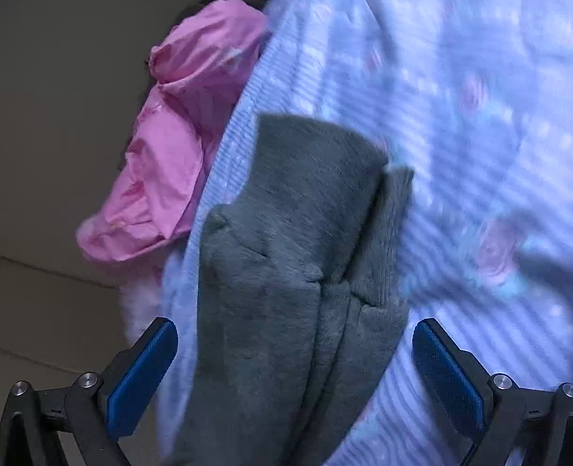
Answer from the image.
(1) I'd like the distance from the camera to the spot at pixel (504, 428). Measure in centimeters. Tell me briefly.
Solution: In this image, the depth of the spot at pixel (504, 428) is roughly 4.0 centimeters.
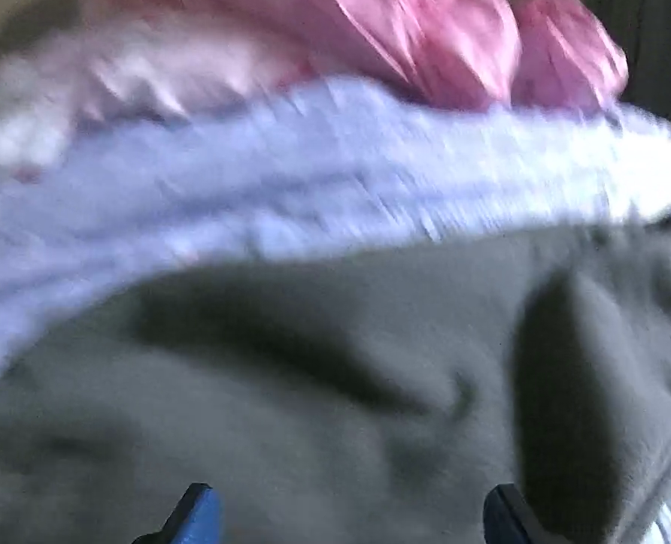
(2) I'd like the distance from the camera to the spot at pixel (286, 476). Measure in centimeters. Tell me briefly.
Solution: In this image, the depth of the spot at pixel (286, 476) is roughly 18.2 centimeters.
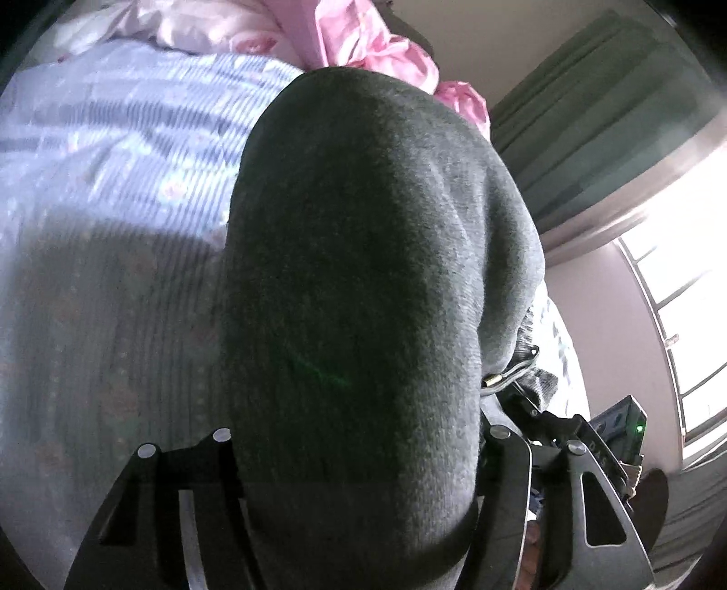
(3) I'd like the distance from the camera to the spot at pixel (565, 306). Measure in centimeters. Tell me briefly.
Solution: In this image, the depth of the spot at pixel (565, 306) is roughly 113.6 centimeters.
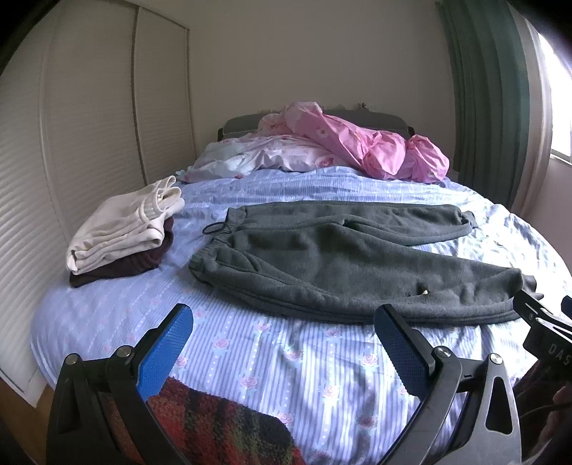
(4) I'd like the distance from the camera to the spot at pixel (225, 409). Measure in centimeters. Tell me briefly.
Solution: In this image, the depth of the spot at pixel (225, 409) is roughly 12.6 centimeters.
